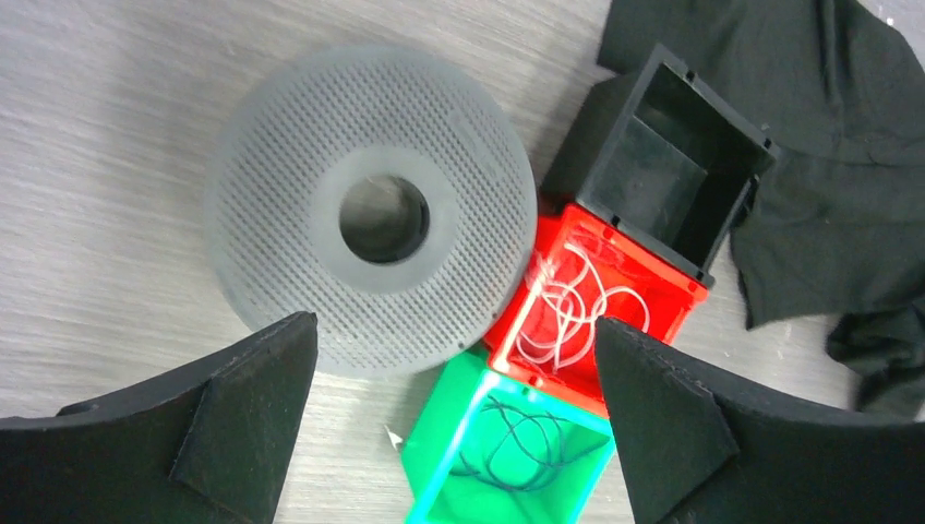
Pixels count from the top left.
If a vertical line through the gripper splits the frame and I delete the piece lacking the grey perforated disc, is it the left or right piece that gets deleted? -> right
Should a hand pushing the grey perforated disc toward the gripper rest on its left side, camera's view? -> yes
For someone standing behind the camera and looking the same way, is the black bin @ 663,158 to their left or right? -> right
